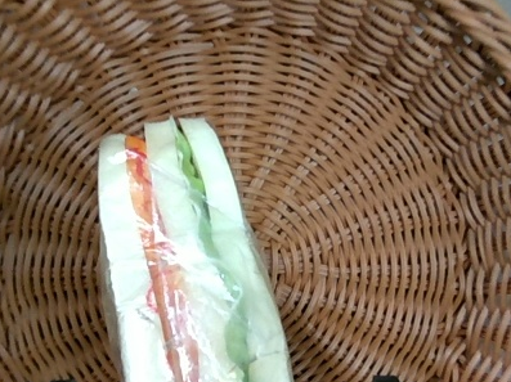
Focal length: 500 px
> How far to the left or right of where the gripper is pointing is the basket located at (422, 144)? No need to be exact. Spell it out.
Right nine centimetres.
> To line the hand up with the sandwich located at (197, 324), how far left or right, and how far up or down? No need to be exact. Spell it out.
Left one centimetre / up two centimetres.
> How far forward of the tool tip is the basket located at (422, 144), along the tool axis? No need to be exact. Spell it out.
Nine centimetres.
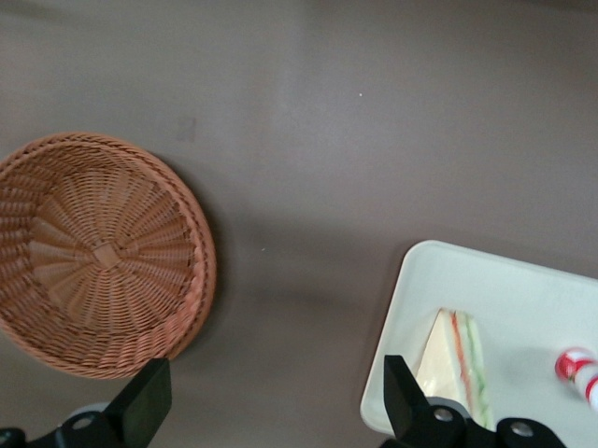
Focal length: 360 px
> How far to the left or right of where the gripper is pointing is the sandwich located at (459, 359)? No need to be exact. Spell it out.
Right twenty centimetres.
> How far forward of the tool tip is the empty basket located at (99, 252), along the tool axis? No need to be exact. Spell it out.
Thirty centimetres.
